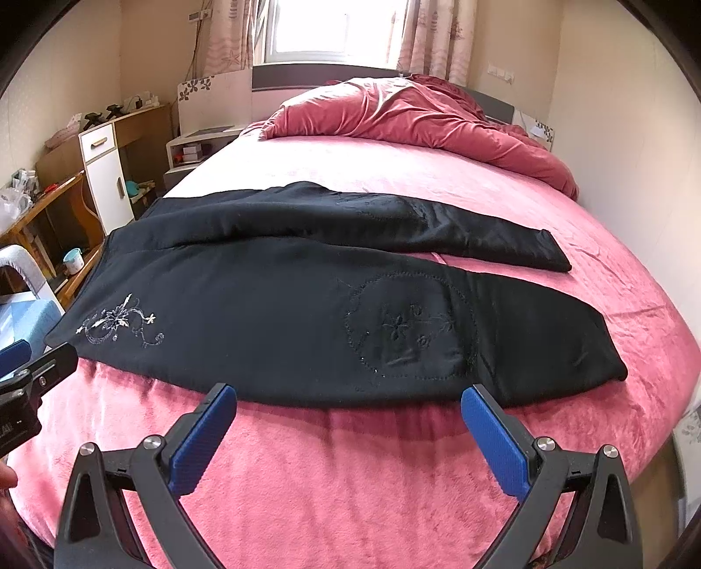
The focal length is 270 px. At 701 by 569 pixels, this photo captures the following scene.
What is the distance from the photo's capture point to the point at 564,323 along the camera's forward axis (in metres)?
0.28

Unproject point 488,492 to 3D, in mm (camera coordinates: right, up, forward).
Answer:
(117, -154, 160)

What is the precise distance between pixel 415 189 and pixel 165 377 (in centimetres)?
55.5

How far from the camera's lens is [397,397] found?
0.21 m

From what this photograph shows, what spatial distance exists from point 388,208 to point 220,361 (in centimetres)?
29.1

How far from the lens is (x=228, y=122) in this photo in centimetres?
137.6

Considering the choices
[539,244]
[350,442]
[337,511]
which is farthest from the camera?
[539,244]

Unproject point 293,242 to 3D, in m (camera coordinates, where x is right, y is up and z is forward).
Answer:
(-0.066, 0.078, 0.324)

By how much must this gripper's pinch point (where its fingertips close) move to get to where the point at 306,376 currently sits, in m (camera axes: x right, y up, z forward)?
(-0.035, -0.022, 0.091)

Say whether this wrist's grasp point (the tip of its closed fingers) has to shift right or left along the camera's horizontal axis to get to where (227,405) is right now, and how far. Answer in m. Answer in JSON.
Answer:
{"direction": "left", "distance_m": 0.052}

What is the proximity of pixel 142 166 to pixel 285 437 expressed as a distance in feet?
7.47

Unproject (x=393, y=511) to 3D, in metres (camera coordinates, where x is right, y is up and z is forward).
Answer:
(0.034, -0.151, 0.154)

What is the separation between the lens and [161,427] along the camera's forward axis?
0.573 feet

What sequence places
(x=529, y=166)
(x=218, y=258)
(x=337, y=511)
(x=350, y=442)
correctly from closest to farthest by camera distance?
(x=337, y=511) → (x=350, y=442) → (x=218, y=258) → (x=529, y=166)

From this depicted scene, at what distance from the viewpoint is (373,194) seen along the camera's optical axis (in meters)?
0.44

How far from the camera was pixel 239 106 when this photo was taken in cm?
130.1

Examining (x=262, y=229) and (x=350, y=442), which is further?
(x=262, y=229)

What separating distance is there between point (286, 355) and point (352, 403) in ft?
0.24

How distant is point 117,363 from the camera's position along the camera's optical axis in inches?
7.93

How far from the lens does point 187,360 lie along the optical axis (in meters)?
0.21

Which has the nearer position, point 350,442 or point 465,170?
point 350,442

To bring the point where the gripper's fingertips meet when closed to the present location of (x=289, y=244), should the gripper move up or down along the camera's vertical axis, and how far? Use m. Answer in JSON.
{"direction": "up", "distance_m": 0.113}

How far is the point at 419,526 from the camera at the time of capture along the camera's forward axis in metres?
0.14

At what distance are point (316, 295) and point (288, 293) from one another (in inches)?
1.18

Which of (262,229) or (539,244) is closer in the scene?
(262,229)

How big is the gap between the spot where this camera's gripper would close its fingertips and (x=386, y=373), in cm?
10.4

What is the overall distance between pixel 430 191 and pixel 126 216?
5.359 feet
